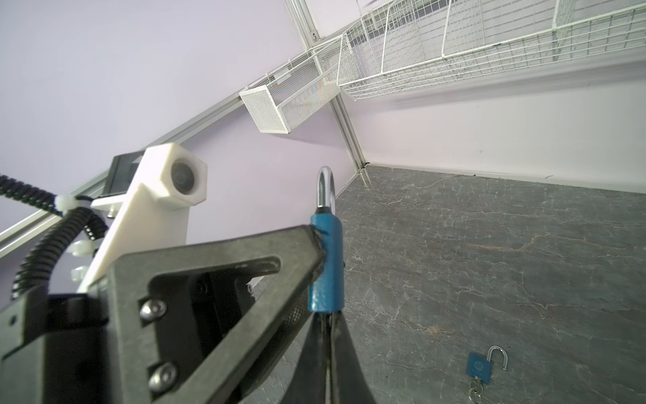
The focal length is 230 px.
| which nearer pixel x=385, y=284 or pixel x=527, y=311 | Pixel x=527, y=311 |
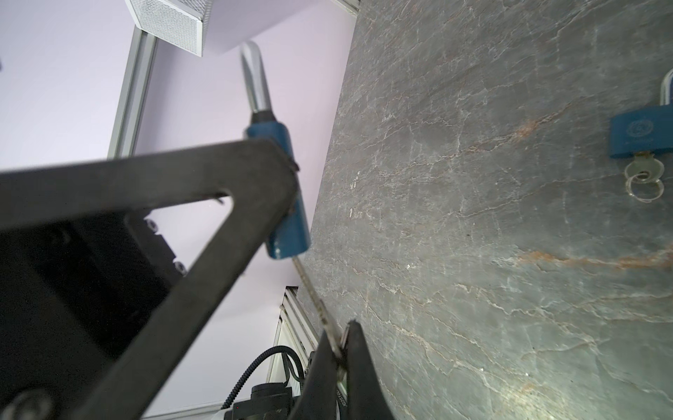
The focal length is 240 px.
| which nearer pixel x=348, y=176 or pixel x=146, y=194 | Pixel x=146, y=194 |
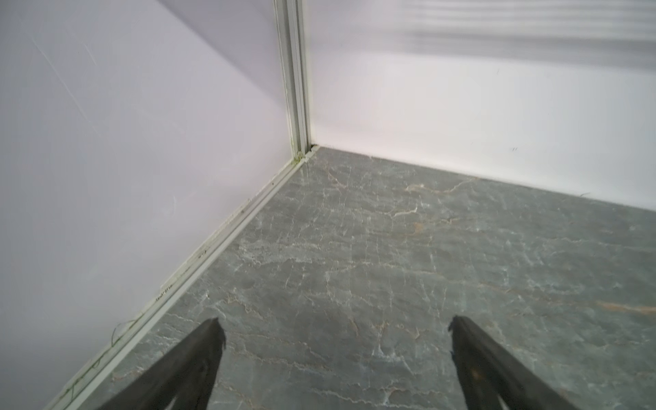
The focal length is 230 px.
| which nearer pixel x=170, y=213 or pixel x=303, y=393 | Pixel x=303, y=393 |
